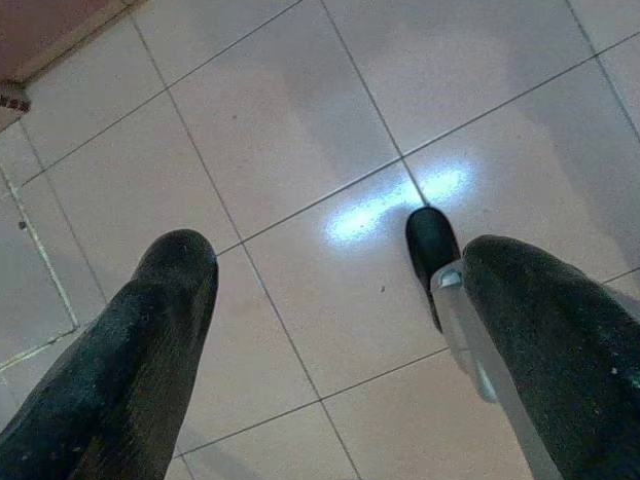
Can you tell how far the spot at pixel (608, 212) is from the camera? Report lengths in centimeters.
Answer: 57.1 cm
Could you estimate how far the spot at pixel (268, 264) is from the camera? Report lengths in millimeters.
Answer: 682 mm
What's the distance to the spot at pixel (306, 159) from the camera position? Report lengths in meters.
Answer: 0.655 m
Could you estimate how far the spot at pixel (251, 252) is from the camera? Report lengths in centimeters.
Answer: 68.7 cm
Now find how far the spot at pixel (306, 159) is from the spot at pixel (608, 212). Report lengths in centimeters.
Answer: 44.4 cm
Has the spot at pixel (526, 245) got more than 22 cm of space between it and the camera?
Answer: nope
